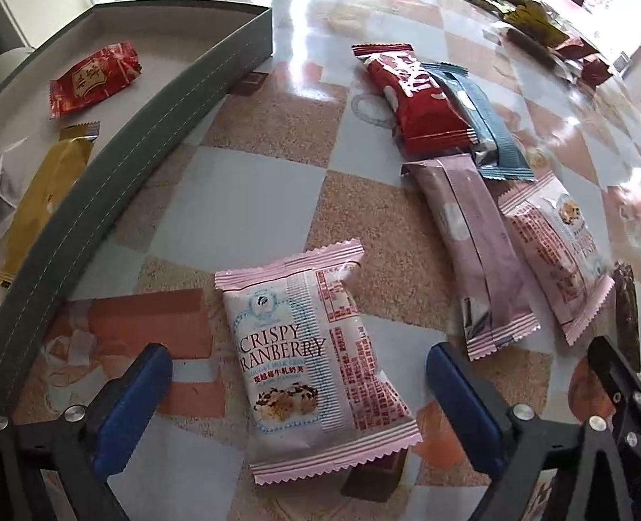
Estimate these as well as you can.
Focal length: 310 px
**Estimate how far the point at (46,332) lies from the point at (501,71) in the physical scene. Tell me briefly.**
~34.8cm

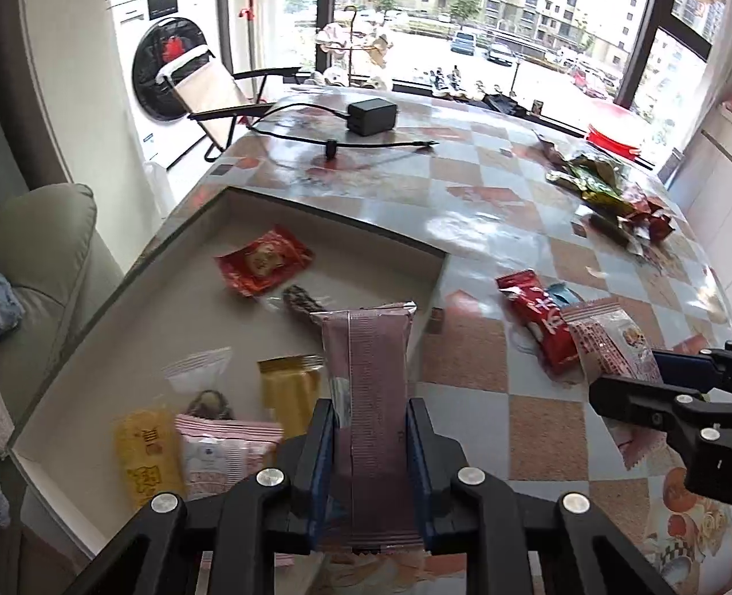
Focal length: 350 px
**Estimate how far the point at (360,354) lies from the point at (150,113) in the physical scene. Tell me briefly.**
~152.4cm

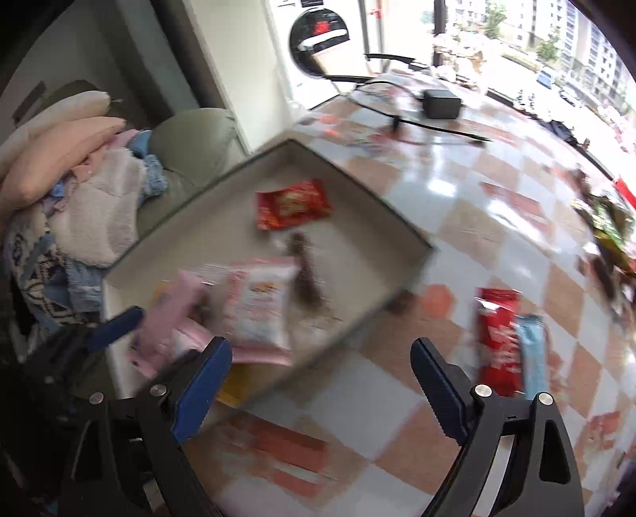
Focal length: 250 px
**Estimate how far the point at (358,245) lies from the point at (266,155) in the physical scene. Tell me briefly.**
~14.8cm

